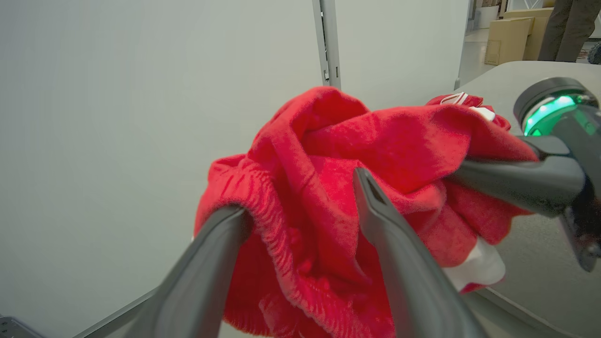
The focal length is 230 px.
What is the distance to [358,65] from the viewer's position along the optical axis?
816 millimetres

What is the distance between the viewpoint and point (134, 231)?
1.789 ft

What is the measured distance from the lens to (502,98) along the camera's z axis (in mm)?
650

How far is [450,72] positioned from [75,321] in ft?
5.84

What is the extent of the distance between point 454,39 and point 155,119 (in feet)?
4.55

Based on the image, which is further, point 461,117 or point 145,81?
point 145,81

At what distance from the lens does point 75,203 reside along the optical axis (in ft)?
1.50

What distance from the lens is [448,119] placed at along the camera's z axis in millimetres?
107

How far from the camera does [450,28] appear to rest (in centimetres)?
108.3

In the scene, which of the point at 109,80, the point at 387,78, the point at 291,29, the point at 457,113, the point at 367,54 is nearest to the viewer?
the point at 457,113

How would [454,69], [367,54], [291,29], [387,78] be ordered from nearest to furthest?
[291,29] → [367,54] → [387,78] → [454,69]

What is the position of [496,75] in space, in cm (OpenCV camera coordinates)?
(75.9, -33.5, 85.3)

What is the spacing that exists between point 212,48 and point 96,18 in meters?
0.21

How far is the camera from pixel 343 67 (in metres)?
0.78

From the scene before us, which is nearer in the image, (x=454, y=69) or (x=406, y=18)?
(x=406, y=18)

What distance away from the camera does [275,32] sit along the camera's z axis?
0.60m

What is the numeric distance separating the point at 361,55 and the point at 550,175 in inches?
32.19

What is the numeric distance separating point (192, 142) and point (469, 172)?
1.882 feet

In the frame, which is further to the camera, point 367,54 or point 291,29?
point 367,54

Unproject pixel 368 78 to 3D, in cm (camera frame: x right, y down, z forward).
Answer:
(26.1, -31.9, 86.7)

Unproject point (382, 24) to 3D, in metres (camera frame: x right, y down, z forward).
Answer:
(0.297, -0.499, 0.814)

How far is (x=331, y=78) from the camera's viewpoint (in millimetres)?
772

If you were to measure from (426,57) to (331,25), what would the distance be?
1.955 ft
